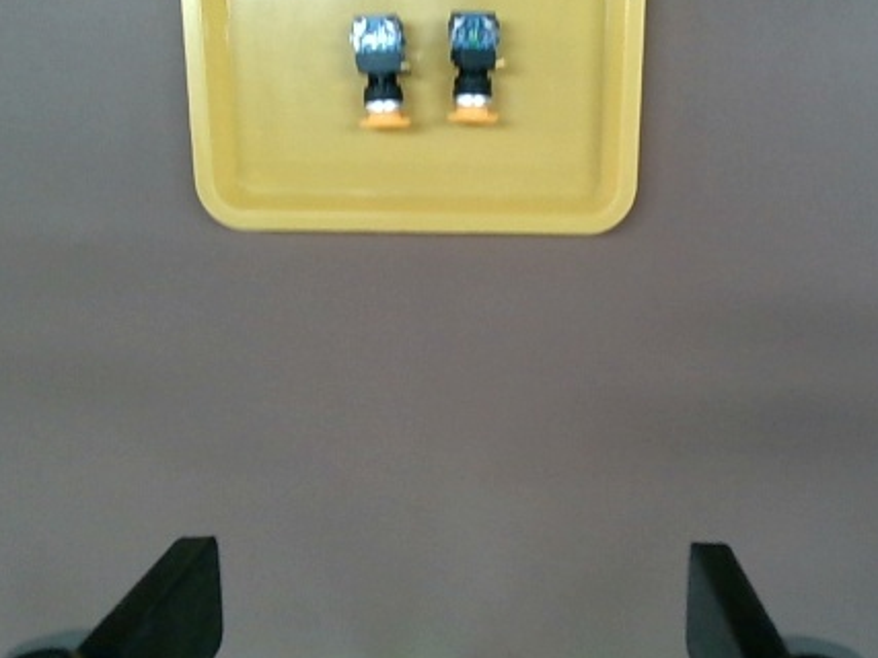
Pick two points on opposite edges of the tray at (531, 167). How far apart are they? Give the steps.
Actual size ≈ 33.4 cm
Edge pixels: (186, 41), (643, 45)
Apparent size = √((643 − 186)² + (45 − 41)²) = 457 px
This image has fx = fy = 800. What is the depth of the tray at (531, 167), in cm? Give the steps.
Depth = focal length × actual size ÷ apparent size = 800 × 33.4 ÷ 457 = 58.5 cm
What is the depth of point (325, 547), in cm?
69.3
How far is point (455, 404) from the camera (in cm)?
66.2
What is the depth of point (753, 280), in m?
0.637
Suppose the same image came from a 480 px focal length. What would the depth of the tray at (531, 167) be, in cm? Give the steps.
Depth = focal length × actual size ÷ apparent size = 480 × 33.4 ÷ 457 = 35.1 cm
